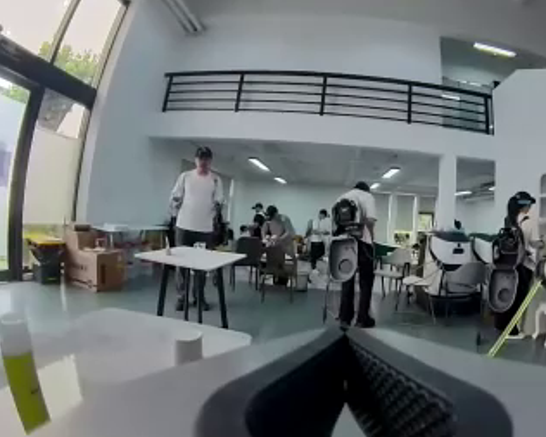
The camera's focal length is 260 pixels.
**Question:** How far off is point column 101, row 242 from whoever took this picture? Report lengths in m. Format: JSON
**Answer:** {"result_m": 3.41}

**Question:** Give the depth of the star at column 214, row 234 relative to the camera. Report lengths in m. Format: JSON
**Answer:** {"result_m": null}

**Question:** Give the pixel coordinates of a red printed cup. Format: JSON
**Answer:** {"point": null}

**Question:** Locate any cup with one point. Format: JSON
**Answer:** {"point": [189, 351]}

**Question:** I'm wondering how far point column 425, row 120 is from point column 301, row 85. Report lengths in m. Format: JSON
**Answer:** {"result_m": 2.24}

